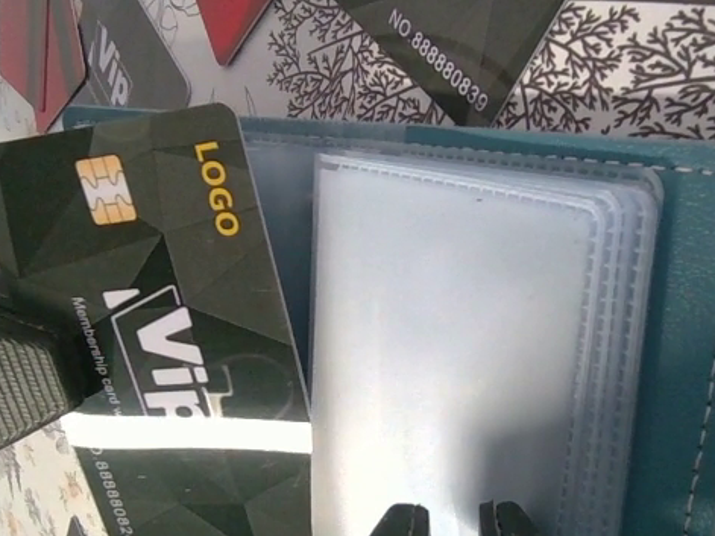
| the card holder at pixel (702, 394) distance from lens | 7 cm. |
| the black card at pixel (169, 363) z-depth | 12 cm. |
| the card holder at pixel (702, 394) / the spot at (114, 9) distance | 19 cm. |
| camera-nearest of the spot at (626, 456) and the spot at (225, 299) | The spot at (626, 456). |
